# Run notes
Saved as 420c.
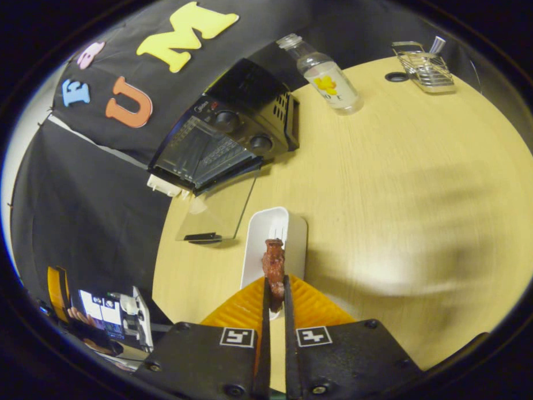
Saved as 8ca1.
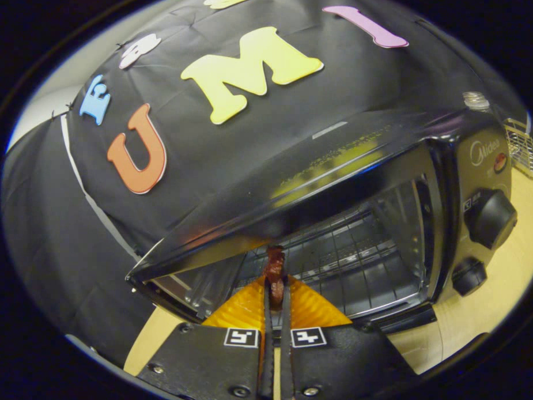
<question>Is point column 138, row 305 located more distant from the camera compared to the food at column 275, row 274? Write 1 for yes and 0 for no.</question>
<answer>1</answer>
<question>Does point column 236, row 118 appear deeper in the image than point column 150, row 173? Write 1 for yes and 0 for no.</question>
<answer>0</answer>
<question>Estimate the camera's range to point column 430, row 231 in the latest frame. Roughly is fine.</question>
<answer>0.08 m</answer>
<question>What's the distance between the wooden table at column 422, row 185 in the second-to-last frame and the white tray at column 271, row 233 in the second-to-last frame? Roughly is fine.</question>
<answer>0.22 m</answer>
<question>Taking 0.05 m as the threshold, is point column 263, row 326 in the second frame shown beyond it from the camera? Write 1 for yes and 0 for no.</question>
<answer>1</answer>
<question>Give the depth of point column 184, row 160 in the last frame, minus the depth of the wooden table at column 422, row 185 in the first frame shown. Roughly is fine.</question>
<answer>0.36 m</answer>
